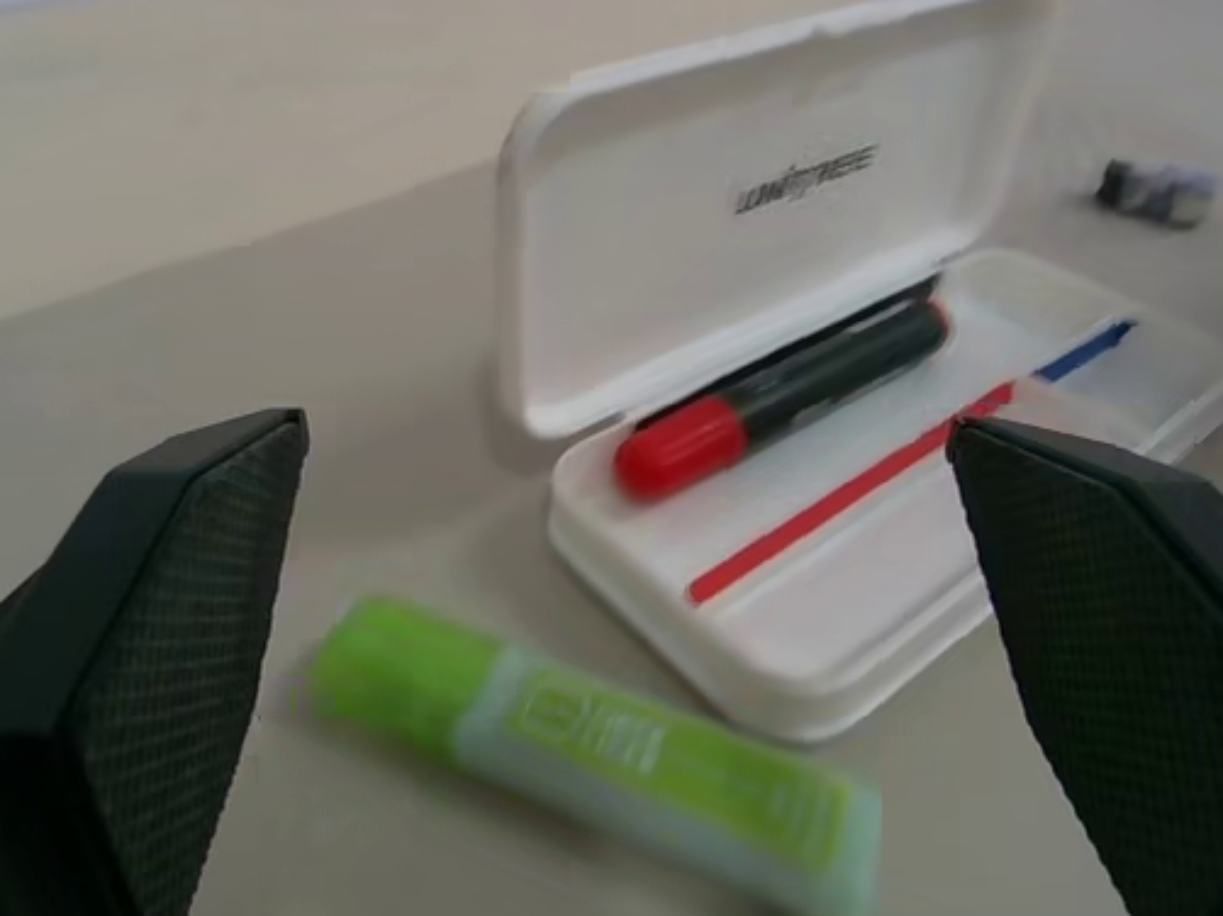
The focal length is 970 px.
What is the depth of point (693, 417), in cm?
23.1
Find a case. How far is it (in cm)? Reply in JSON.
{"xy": [766, 220], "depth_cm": 23.4}
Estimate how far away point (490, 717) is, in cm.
17.8
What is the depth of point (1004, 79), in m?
0.258
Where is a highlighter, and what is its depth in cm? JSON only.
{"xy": [595, 758], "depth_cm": 17.3}
